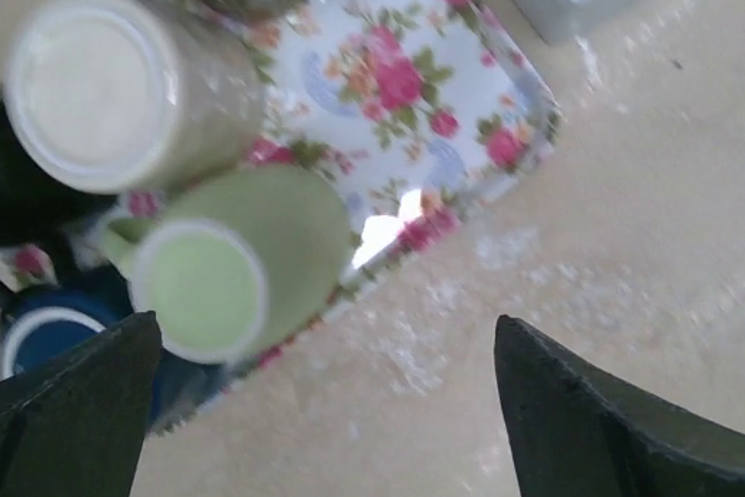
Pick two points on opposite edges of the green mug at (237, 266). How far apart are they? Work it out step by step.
Physical span ≈ 7.1 cm
Endpoints: (204, 184), (270, 346)
Apparent span = √((270 - 204)² + (346 - 184)²) = 175 px
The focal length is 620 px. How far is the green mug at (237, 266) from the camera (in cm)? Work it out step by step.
Depth = focal length × physical span / apparent span = 620 × 7.1 / 175 = 25.2 cm
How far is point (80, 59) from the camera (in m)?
0.248
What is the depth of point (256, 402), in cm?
36.0
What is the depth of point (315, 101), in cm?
31.9
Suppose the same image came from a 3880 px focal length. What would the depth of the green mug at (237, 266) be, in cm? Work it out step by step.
Depth = focal length × physical span / apparent span = 3880 × 7.1 / 175 = 157.4 cm
